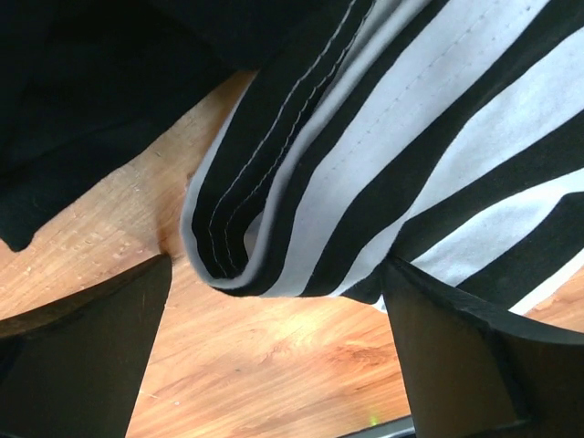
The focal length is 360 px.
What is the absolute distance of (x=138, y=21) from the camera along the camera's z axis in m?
0.089

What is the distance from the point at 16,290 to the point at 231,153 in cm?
12.7

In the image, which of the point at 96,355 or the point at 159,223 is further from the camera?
the point at 159,223

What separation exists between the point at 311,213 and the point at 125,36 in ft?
0.234

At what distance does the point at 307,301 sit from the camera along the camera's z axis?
0.176 metres

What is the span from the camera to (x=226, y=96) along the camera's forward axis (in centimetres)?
10.6

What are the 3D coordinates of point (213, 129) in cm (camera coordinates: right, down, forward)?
(-2.4, -2.8, 11.3)

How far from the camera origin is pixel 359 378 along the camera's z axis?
0.236m

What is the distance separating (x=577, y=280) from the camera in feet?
0.577

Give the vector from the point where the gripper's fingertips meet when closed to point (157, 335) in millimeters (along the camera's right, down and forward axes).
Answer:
(-64, 44, 39)

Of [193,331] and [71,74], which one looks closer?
[71,74]

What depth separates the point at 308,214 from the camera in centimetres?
11.5

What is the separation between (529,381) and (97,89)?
117 mm

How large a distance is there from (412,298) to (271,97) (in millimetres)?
75

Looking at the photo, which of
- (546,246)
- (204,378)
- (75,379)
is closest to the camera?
(75,379)

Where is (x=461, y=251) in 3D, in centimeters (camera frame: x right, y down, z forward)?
(7.0, 1.4, 14.3)

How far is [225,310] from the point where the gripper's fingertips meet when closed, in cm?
4.6

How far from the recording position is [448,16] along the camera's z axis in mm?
87

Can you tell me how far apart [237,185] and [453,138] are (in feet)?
0.224

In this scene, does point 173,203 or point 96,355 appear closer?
point 96,355

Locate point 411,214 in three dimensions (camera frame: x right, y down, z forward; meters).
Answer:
(0.044, -0.001, 0.127)

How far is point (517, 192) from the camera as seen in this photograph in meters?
0.125

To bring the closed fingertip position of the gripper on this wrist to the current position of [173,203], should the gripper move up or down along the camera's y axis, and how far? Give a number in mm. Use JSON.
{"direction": "up", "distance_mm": 24}

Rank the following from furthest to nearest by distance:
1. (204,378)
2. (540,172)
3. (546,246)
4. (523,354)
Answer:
(204,378) → (546,246) → (540,172) → (523,354)

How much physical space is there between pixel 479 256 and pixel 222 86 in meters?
0.120

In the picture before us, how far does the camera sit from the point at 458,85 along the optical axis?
0.315 ft

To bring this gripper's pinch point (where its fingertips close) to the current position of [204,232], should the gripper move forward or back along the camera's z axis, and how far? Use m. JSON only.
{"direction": "back", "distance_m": 0.024}
